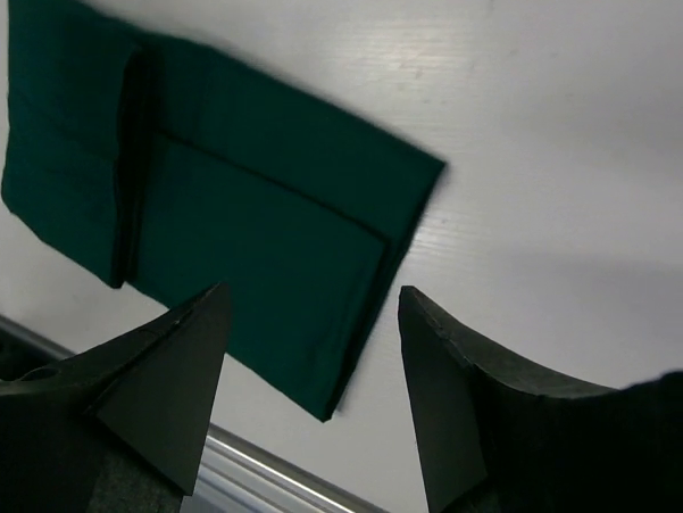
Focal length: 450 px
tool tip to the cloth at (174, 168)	265 mm
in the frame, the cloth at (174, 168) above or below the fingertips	above
